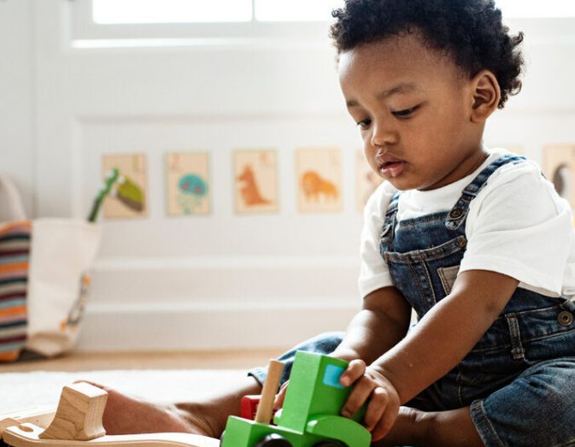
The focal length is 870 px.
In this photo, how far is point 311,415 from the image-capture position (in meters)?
0.60

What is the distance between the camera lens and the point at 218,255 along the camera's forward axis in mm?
1981

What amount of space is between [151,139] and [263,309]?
460 millimetres

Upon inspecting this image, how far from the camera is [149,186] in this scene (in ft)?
6.48

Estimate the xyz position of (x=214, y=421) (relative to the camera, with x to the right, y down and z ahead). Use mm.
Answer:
(-73, 198, 867)

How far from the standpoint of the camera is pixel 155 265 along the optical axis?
1964 millimetres

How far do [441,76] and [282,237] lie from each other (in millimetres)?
1174

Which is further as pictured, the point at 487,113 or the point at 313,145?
the point at 313,145

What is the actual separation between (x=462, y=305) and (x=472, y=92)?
235mm

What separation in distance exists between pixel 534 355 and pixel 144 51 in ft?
4.53

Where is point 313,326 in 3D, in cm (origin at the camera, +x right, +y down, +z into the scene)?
(6, 23, 195)

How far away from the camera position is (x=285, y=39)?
2013 mm

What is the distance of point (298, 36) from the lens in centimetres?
201

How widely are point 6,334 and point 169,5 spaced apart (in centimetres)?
85

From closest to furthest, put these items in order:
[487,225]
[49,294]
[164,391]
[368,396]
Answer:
[368,396]
[487,225]
[164,391]
[49,294]

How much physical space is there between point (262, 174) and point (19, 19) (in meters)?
0.65

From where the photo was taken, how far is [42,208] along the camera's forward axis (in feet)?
6.46

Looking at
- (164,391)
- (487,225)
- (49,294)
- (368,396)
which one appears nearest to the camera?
(368,396)

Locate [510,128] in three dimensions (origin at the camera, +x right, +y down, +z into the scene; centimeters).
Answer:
(51, -21, 199)

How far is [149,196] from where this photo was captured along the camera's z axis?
197 centimetres

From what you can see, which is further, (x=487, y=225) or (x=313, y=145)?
(x=313, y=145)

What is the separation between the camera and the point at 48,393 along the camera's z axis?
120cm

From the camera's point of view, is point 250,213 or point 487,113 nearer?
point 487,113
